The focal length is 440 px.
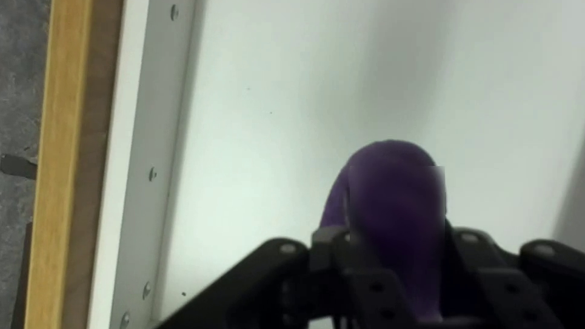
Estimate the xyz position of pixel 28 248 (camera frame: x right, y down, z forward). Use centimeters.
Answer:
(-63.5, 20.2, 108.6)

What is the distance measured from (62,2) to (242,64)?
0.447ft

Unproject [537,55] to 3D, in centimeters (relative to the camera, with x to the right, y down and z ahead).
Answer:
(17.1, -7.6, 30.7)

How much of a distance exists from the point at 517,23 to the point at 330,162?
6.29 inches

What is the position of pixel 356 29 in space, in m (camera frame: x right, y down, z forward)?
(0.044, -0.093, 0.304)

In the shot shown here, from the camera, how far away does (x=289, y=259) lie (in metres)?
0.116

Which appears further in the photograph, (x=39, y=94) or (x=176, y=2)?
(x=39, y=94)

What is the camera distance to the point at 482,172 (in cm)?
32.6

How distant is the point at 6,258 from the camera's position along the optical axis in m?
1.100

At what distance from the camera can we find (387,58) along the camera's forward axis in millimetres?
309

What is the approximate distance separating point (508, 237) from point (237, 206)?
20.7 centimetres

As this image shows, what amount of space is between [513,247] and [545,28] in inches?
6.33

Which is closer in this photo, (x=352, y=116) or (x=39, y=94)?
(x=352, y=116)

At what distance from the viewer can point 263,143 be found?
1.071ft

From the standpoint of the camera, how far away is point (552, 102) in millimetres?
313

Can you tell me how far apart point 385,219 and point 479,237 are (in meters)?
0.027

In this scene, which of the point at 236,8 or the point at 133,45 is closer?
the point at 133,45

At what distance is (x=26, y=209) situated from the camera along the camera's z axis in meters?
1.070

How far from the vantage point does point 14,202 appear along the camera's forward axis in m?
1.065

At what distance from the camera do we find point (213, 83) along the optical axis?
314 millimetres

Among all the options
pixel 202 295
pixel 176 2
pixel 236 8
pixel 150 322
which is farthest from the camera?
pixel 150 322

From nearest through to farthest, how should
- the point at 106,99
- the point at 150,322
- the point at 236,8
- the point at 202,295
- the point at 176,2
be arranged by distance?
the point at 202,295, the point at 106,99, the point at 176,2, the point at 236,8, the point at 150,322

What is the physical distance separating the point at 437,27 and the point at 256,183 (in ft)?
0.557
